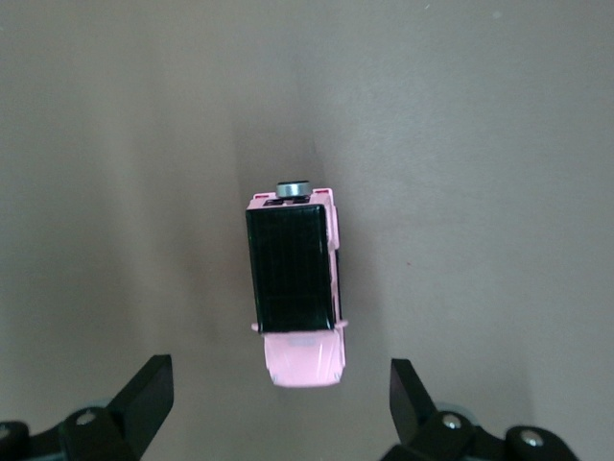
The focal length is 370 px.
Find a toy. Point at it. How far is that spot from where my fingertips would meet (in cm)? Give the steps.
Where the fingertips would meet: pixel (284, 367), depth ≈ 16.4 cm
Toy: pixel (293, 230), depth ≈ 18.3 cm
Ahead = object depth − fingertip depth = 18.3 − 16.4 = 1.9 cm
Right of the fingertips ≈ 0.3 cm
Down from the fingertips ≈ -6.0 cm
Distance = √(ahead² + right² + down²) = √(1.9² + 0.3² + (-6.0)²) = 6.3 cm
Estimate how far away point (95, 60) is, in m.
0.241
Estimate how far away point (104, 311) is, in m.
0.265
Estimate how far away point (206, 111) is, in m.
0.241
